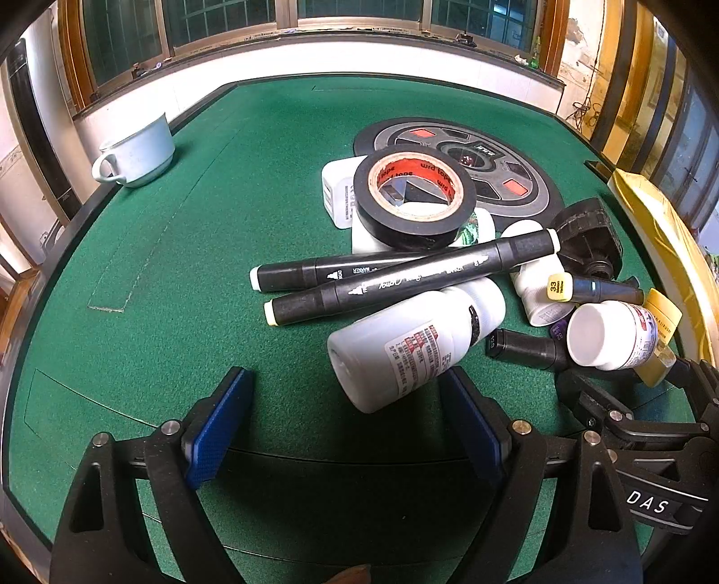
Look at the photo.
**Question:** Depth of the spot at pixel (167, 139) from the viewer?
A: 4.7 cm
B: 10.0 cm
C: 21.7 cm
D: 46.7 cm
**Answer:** C

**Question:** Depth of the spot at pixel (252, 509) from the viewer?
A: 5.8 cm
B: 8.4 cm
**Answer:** B

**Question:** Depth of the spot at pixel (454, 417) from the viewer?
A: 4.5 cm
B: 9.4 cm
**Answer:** B

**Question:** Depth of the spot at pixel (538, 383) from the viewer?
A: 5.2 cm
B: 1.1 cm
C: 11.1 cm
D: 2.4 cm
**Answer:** C

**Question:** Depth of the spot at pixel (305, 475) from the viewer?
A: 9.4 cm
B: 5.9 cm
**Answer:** A

